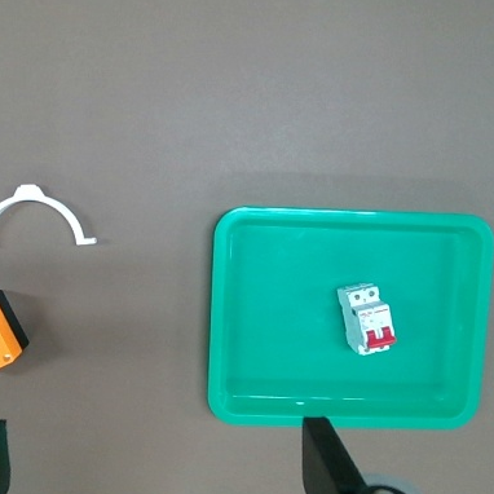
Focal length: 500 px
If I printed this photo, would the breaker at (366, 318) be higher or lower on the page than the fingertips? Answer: The breaker at (366, 318) is higher in the photo.
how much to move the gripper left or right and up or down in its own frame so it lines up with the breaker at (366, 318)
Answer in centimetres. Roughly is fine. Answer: It's 21 centimetres right and 7 centimetres down.
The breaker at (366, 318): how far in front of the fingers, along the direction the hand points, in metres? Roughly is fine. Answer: That'd be 0.39 metres.
